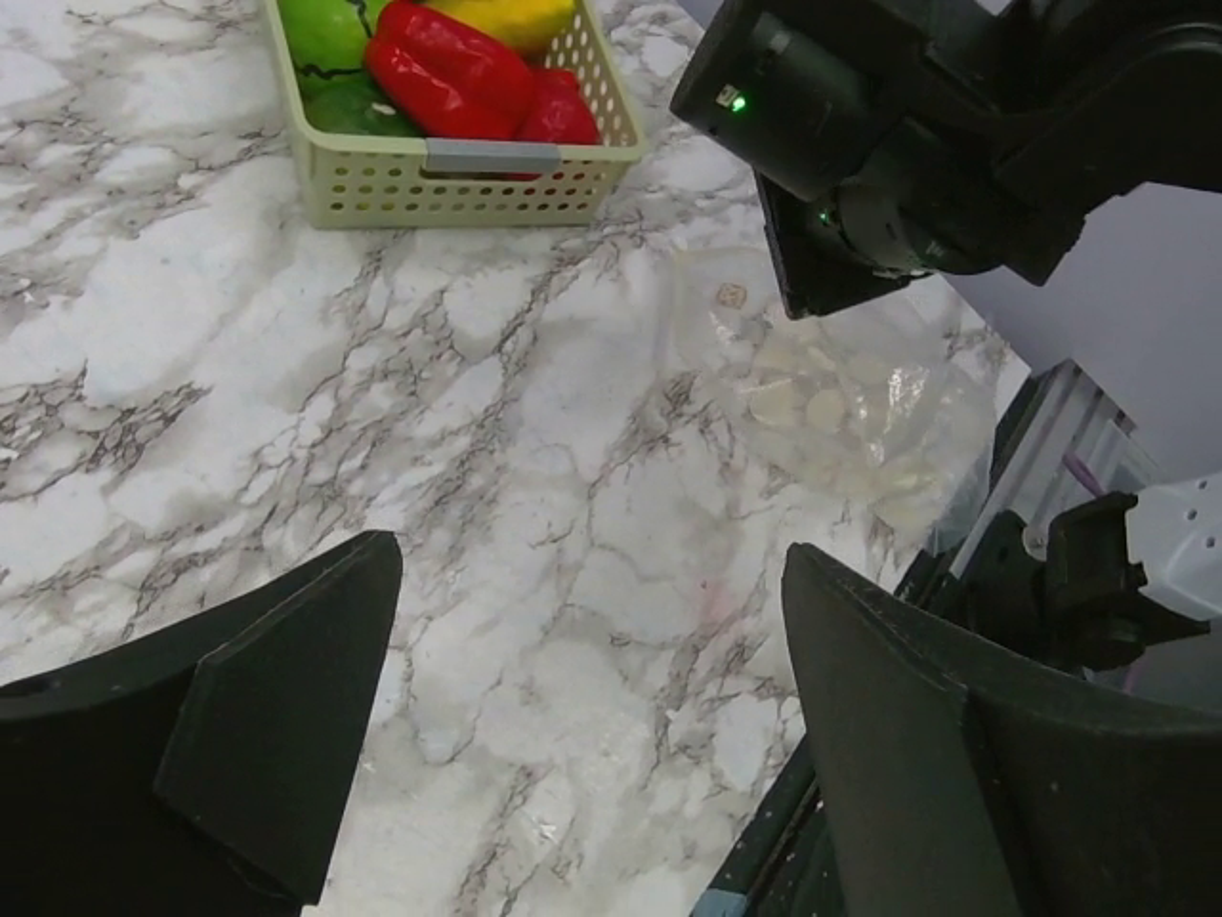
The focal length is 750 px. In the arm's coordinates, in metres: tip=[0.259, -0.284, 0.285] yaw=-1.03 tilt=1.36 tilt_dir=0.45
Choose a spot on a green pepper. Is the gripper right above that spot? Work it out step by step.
Green pepper: pixel (350, 106)
Spot straight below the gripper: (398, 729)
Offset right in the image ≈ -0.080 m
Offset up in the image ≈ 0.327 m
Image right, in the arm's axes = (cos(yaw), sin(yaw)) = (cos(-1.03), sin(-1.03)) = (0.515, -0.857)
Image up, in the arm's axes = (-sin(yaw), cos(yaw)) = (0.857, 0.515)
Move = offset right × image right + offset up × image up = -0.080 × (0.515, -0.857) + 0.327 × (0.857, 0.515) = (0.239, 0.237) m
New position = tip + move = (0.259, -0.284) + (0.239, 0.237) = (0.498, -0.047) m
Distance to move = √(0.239² + 0.237²) = 0.337 m
Lined up (within 0.02 m)? 0.337 ≥ 0.02, so no
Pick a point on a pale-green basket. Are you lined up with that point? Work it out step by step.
Pale-green basket: pixel (363, 182)
Spot straight below the gripper: (398, 729)
Offset right in the image ≈ -0.065 m
Offset up in the image ≈ 0.286 m
Image right, in the arm's axes = (cos(yaw), sin(yaw)) = (cos(-1.03), sin(-1.03)) = (0.515, -0.857)
Image up, in the arm's axes = (-sin(yaw), cos(yaw)) = (0.857, 0.515)
Move = offset right × image right + offset up × image up = -0.065 × (0.515, -0.857) + 0.286 × (0.857, 0.515) = (0.212, 0.203) m
New position = tip + move = (0.259, -0.284) + (0.212, 0.203) = (0.471, -0.081) m
Distance to move = √(0.212² + 0.203²) = 0.294 m
Lined up (within 0.02 m)? 0.294 ≥ 0.02, so no
